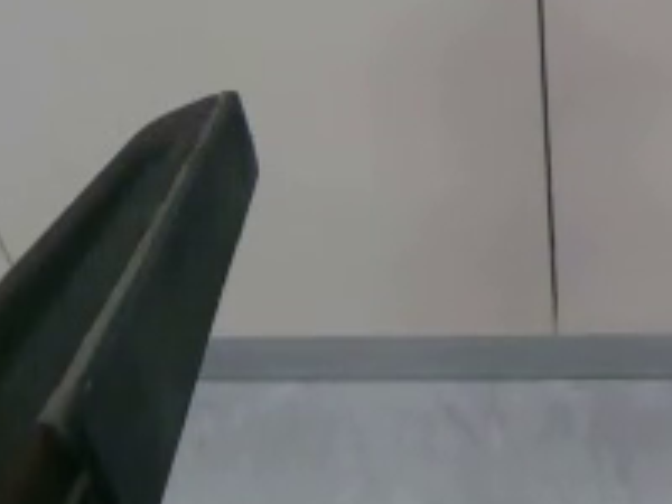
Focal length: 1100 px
| distance camera to pixel <626, 297> | 83 cm. |
| depth reading for pixel <102, 35> | 73 cm. |
| line length pixel <626, 297> to pixel <546, 48> | 24 cm. |
| pixel <546, 48> depth value | 69 cm. |
| measured depth of pixel <606, 287> | 83 cm. |
| distance camera to pixel <381, 334> | 90 cm. |
| pixel <519, 431> camera depth | 94 cm. |
